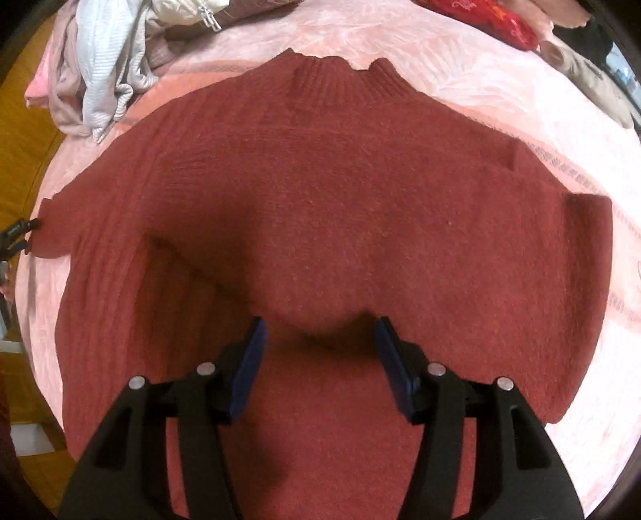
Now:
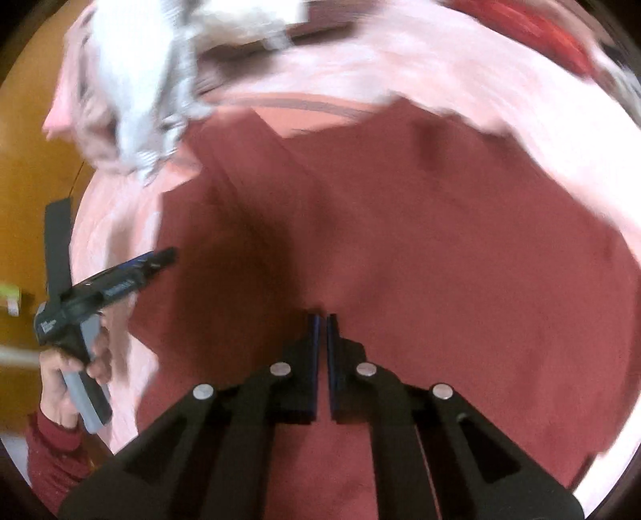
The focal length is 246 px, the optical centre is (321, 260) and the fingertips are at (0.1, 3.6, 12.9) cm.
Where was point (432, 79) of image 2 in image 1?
[334, 39]
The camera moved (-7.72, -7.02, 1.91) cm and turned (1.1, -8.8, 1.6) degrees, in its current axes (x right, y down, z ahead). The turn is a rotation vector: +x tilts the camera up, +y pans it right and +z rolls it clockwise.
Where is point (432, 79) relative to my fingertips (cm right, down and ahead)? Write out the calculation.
Match in image 1: (334, 39)
Lens distortion: too large to triangulate
Estimated depth ≈ 18.4 cm
Right of the camera ≈ 11.5 cm
Down from the camera ≈ -19.0 cm
Offset = (right, down, depth) - fingertips = (11.5, -19.0, 18.4) - (0.1, 3.6, 12.9) = (11.4, -22.6, 5.5) cm
If I closed now, would that point be between the fingertips? no
